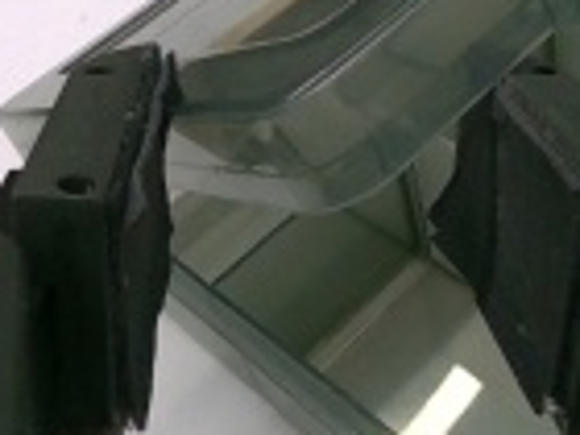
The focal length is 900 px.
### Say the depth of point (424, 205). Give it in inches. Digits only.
7.5

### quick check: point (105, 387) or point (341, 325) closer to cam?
point (105, 387)

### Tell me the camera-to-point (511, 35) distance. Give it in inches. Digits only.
4.2

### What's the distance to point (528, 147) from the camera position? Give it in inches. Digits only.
3.6

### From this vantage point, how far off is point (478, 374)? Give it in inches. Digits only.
7.0

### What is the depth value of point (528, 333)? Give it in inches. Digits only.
3.7

